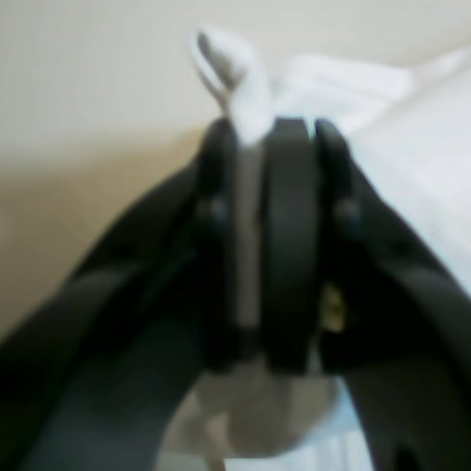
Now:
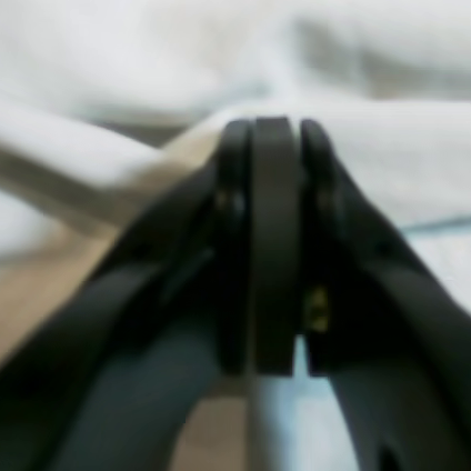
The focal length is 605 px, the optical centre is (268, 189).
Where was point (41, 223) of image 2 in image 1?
hidden
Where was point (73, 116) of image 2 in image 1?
hidden
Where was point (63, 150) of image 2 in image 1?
hidden
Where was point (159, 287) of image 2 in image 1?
on the gripper
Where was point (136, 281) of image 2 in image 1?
on the gripper
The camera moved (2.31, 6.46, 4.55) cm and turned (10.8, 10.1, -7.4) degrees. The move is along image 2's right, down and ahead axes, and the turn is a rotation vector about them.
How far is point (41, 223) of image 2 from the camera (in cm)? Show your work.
In image 1: hidden, so can't triangulate
Depth: about 14.3 cm
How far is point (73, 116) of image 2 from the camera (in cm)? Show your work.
In image 1: hidden, so can't triangulate
Depth: about 13.9 cm
